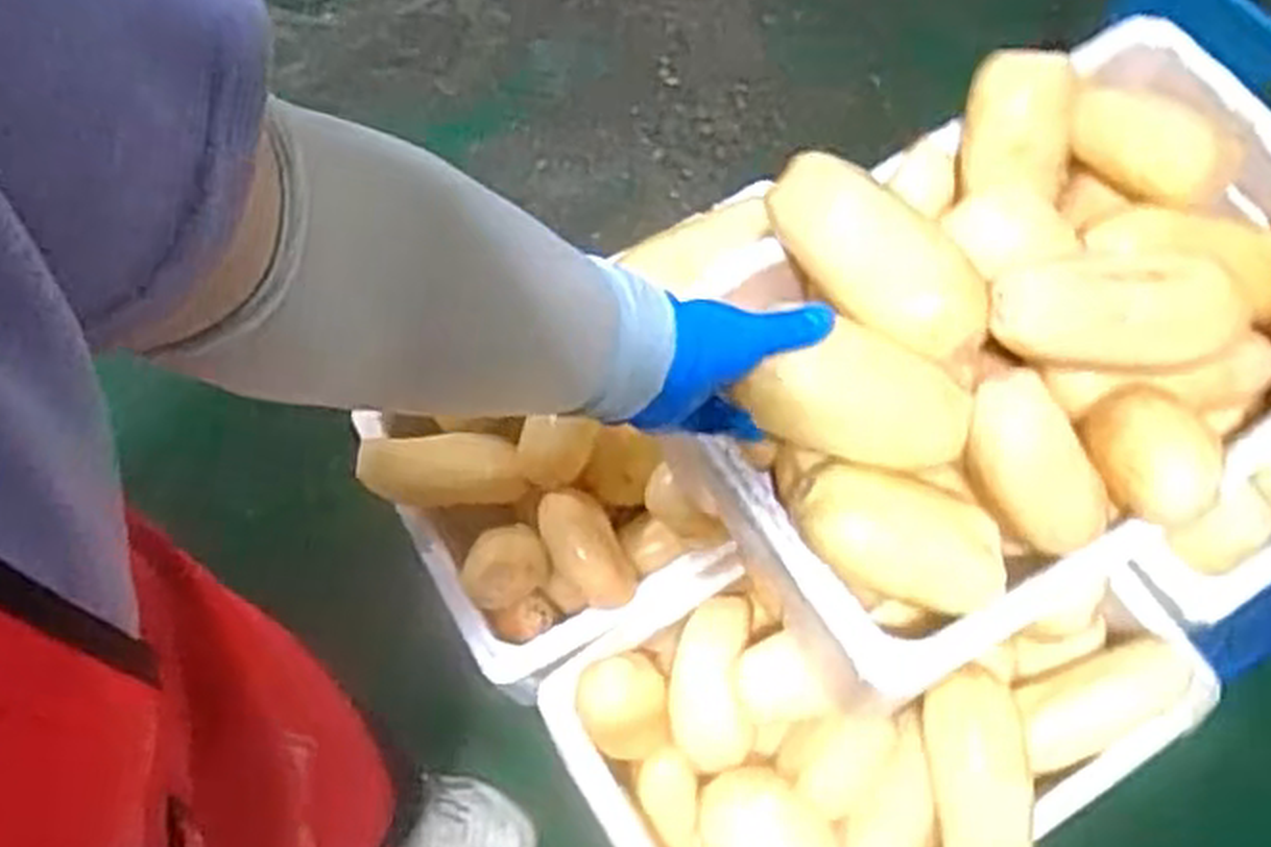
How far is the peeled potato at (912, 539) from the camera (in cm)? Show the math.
Endpoints: (793, 503), (1006, 575)
Physical span ≈ 13.2 cm
Span in pixels = √((1006 − 793)² + (575 − 503)²) = 225 px
Focal length ≈ 1120 px
Depth = focal length × physical span / span in pixels = 1120 × 13.2 / 225 = 65.7 cm
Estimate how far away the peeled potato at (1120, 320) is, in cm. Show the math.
Endpoints: (989, 310), (1252, 315)
Physical span ≈ 15.8 cm
Span in pixels = √((1252 − 989)² + (315 − 310)²) = 263 px
Depth = focal length × physical span / span in pixels = 1120 × 15.8 / 263 = 67.3 cm
